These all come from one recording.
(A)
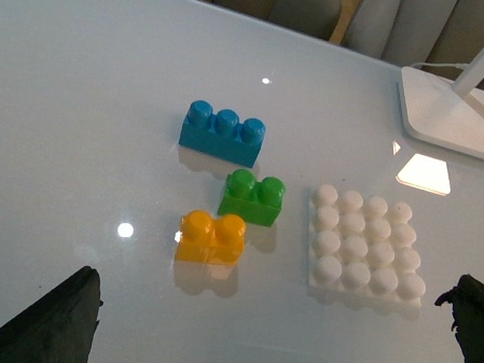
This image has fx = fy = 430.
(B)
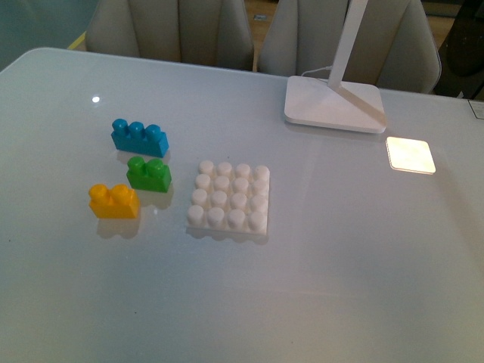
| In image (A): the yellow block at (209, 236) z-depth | 40 cm |
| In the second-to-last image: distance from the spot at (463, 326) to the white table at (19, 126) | 51 cm |
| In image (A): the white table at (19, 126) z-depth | 49 cm |
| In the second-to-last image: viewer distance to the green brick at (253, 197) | 45 cm |
